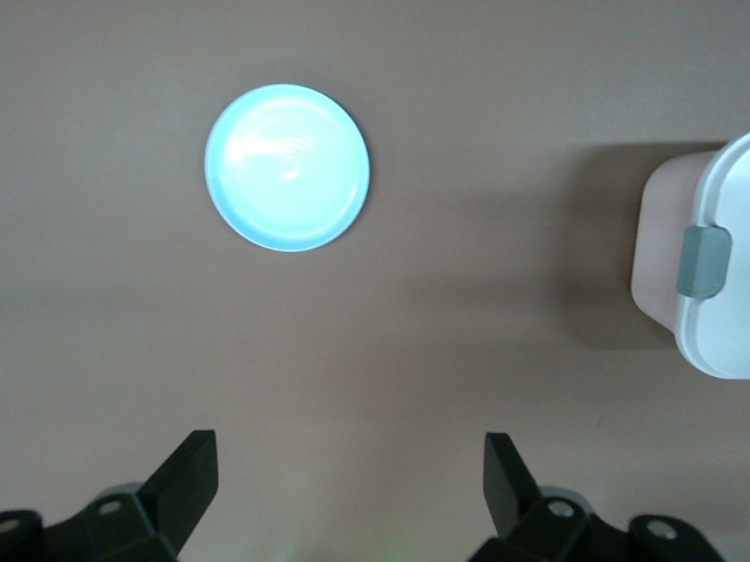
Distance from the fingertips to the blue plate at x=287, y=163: 0.424 meters.
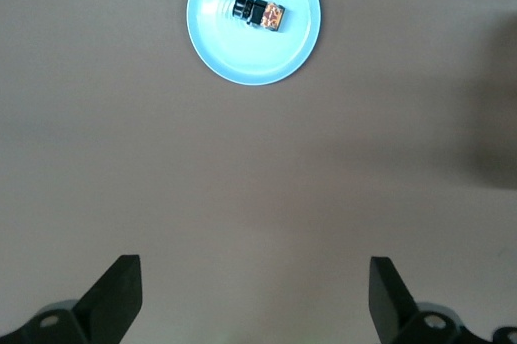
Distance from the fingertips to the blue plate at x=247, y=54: 0.430 meters.
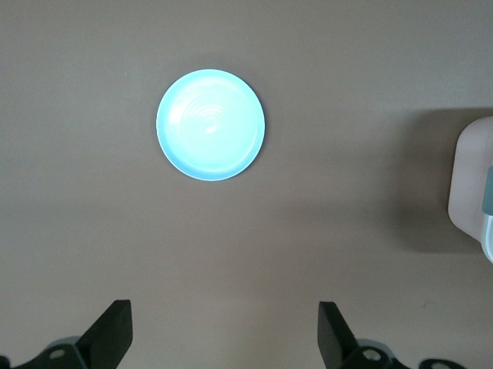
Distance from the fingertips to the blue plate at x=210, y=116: 0.434 meters.
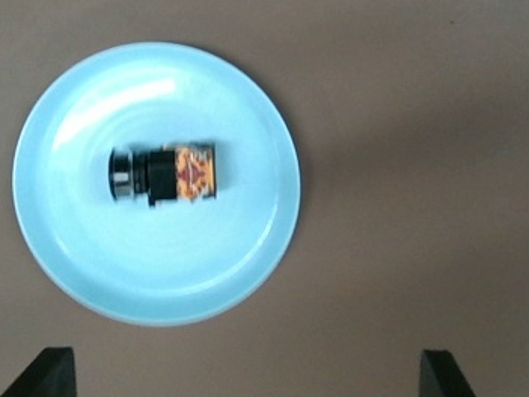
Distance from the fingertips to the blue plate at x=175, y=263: 0.246 meters.
